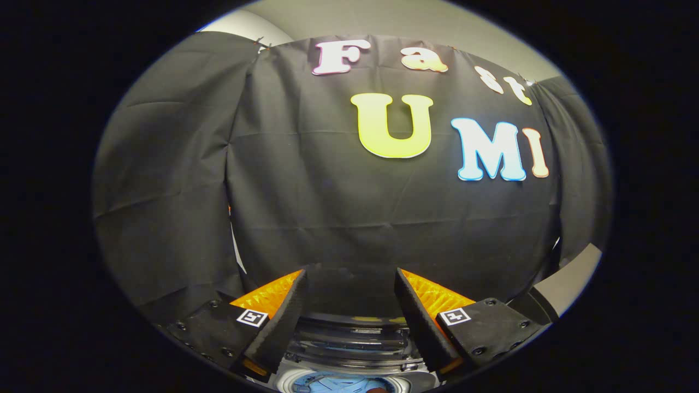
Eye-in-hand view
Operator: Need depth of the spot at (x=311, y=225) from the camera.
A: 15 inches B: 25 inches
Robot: B
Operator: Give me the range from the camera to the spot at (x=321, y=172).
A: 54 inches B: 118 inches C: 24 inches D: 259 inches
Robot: C
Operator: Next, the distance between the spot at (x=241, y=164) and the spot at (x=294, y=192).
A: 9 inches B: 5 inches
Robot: A
